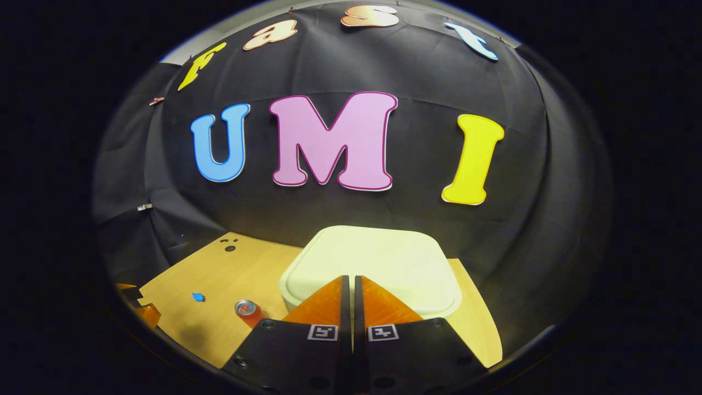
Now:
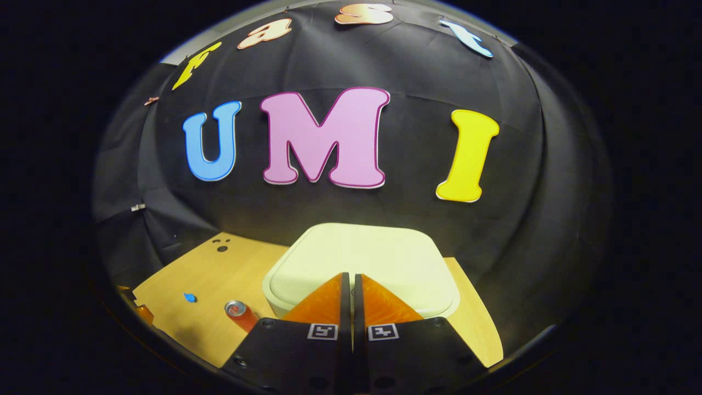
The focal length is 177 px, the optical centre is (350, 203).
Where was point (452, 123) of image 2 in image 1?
[458, 127]
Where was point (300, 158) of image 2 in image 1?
[309, 161]
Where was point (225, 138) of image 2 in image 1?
[234, 140]
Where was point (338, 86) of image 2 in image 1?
[346, 90]
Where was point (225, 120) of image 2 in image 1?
[233, 123]
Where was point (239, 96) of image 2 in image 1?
[247, 98]
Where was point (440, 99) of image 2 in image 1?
[446, 103]
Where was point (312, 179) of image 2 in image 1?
[321, 181]
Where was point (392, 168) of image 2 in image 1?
[400, 171]
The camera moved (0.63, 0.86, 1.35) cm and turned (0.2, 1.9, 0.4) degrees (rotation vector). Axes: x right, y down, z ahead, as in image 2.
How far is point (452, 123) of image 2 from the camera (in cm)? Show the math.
In image 1: (458, 127)
Lens distortion: too large to triangulate
Depth ≈ 34.8 cm
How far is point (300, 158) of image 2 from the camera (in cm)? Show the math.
In image 1: (309, 161)
Lens distortion: too large to triangulate
Depth ≈ 44.3 cm
